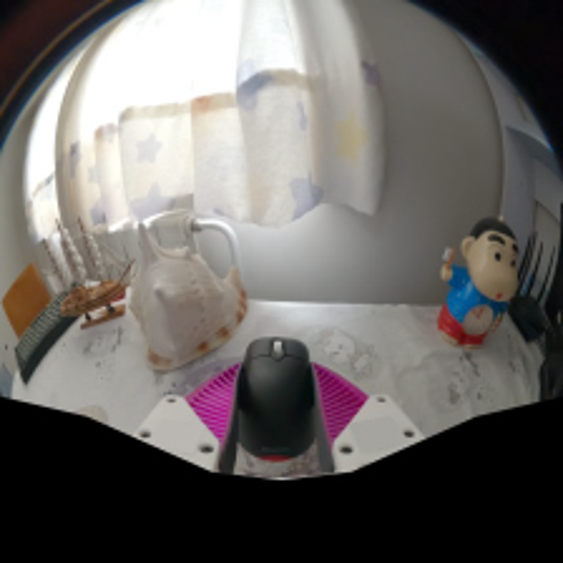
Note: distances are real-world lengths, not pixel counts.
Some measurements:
Query: distance between pixel (348, 423) and pixel (423, 420)?
Result: 22.7 cm
Query: What is the distance between the camera and pixel (423, 420)?
Result: 19.2 cm
Query: Report the depth value at pixel (365, 292).
Result: 66.0 cm
